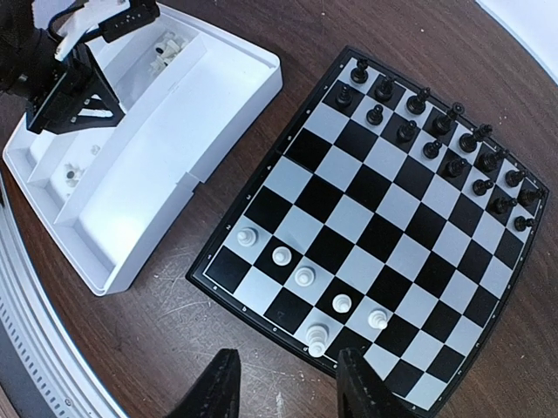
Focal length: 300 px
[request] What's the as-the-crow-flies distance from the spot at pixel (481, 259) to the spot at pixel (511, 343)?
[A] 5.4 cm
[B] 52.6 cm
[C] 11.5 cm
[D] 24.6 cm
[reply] C
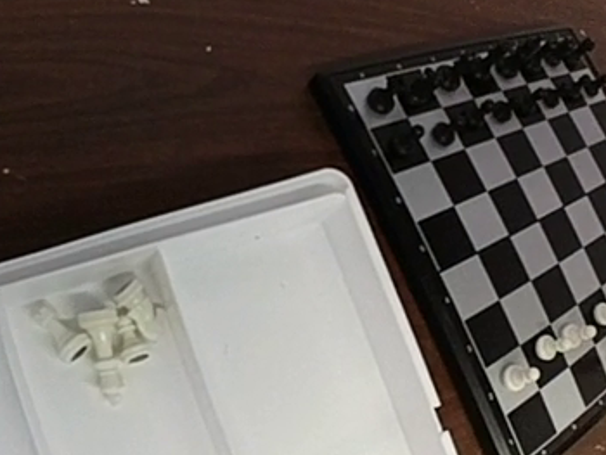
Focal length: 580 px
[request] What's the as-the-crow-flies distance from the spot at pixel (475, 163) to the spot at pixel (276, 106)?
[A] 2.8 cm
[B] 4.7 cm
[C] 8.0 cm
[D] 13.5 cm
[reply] D
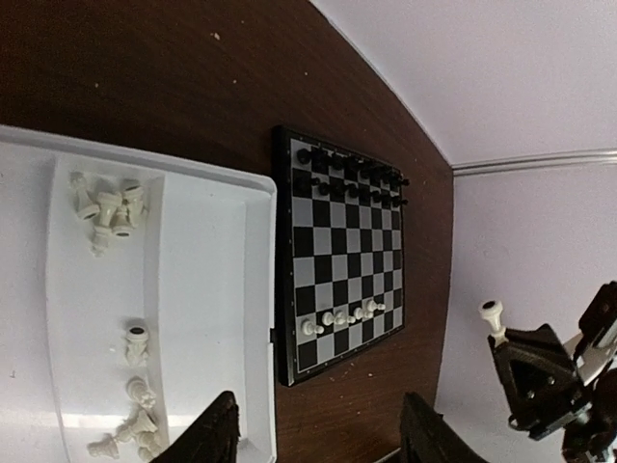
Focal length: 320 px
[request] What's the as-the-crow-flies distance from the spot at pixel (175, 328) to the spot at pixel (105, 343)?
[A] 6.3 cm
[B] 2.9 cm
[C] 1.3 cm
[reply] A
